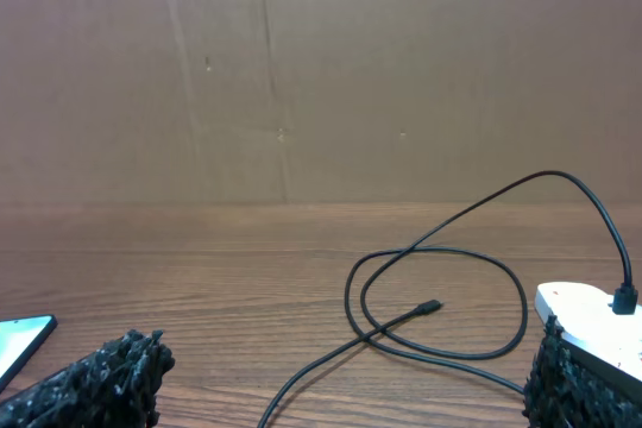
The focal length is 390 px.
Prompt: To widen the gap between the phone and the black plug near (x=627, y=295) by nudging only the black plug, which side of the black plug do you touch, right or left, in the camera's view? Return JSON.
Response: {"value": "left"}

Prompt: In the camera view, which side of the phone, left or right, faces away from the gripper? Return JSON.
Response: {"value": "left"}

